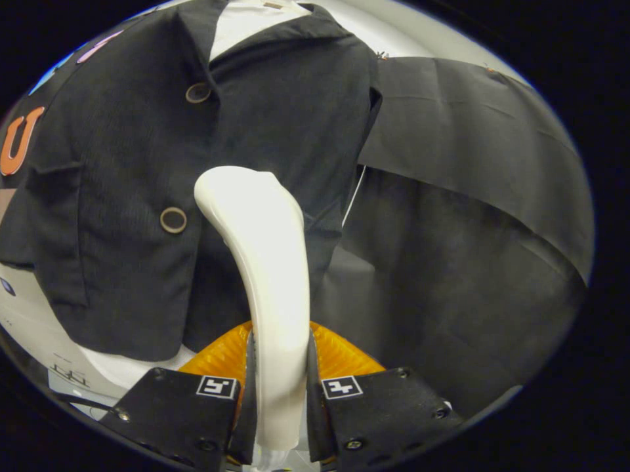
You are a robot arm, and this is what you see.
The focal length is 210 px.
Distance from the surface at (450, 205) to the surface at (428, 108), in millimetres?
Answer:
around 392 millimetres
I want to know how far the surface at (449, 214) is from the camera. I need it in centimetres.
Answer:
around 51.8 centimetres
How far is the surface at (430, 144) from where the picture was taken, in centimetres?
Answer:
around 53.0 centimetres
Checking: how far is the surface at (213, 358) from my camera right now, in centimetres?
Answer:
around 8.2 centimetres
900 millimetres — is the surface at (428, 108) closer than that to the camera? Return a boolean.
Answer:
true
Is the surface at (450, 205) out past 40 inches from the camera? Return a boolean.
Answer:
false
